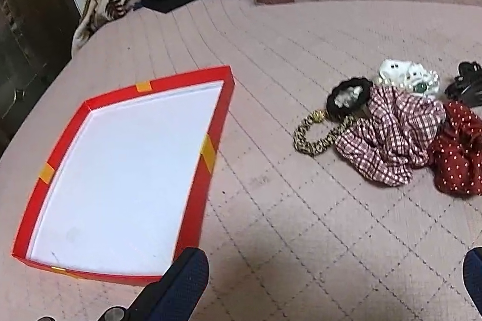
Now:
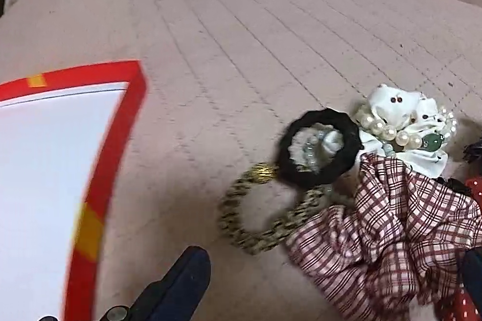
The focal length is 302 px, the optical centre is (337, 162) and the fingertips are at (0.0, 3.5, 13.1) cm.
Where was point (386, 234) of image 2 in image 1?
[386, 121]
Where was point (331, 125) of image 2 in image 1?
[357, 86]
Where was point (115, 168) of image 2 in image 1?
[221, 128]
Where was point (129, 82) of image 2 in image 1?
[224, 80]
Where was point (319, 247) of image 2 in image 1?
[353, 141]
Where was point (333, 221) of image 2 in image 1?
[359, 122]
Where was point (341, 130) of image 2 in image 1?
[362, 86]
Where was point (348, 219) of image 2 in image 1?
[367, 120]
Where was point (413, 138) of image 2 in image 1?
[407, 86]
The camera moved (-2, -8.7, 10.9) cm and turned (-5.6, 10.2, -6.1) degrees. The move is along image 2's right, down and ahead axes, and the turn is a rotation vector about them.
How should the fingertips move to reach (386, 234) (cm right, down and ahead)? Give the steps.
Match in image 1: (386, 121)
Lens distortion: small
Without the rotation = (386, 121) rotated by (5.6, -10.2, 6.1) degrees = (338, 94)
Disparity in y = 94 − 234 = -140 px
Pixels from centre = 94 − 162 = -68 px
Depth = (focal length × move down − pixels from centre × move ahead) / disparity = (302 × (-8.7) − (-68) × 10.9) / (-140) = (-2627.4 − (-741.2)) / (-140) = -1886.2 / (-140) = 13.5 cm
Right of the camera = (x − centre x) × depth / focal length = (386 − 337) × 13.5 / 302 = 2.2 cm
Down from the camera = (y − centre y) × depth / focal length = (234 − 162) × 13.5 / 302 = 3.2 cm
Offset = (right, down, depth) − fingertips = (2.2, 3.2, 13.5) − (0.0, 3.5, 13.1) = (2.2, -0.3, 0.4) cm
Is that point where the fingertips would close? maybe
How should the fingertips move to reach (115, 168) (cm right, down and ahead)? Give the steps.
Match in image 1: (221, 128)
Lens distortion: too large to triangulate
Depth by eye ≈ 16.2 cm
Right of the camera ≈ -14.9 cm
Down from the camera ≈ 0.4 cm
Offset = (right, down, depth) − fingertips = (-14.9, 0.4, 16.2) − (0.0, 3.5, 13.1) = (-14.9, -3.1, 3.1) cm
Is that point where the fingertips would close? no
